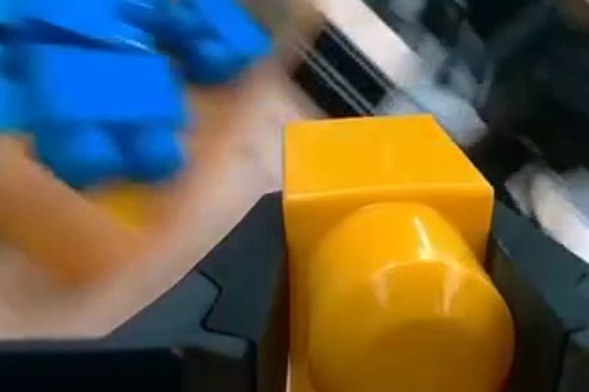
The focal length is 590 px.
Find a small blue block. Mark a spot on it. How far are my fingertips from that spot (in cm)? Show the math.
Where the fingertips would meet: at (374, 228), depth: about 11.0 cm
Small blue block: at (82, 155), depth: about 23.4 cm
Ahead = object depth - fingertip depth = 23.4 - 11.0 = 12.4 cm
Right of the fingertips: about -10.4 cm
Down from the fingertips: about -0.7 cm
Straight-line distance = sqrt(ahead^2 + right^2 + down^2) = sqrt(12.4^2 + (-10.4)^2 + (-0.7)^2) = 16.2 cm
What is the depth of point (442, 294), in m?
0.074
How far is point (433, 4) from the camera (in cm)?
260.2
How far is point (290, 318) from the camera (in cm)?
9.2
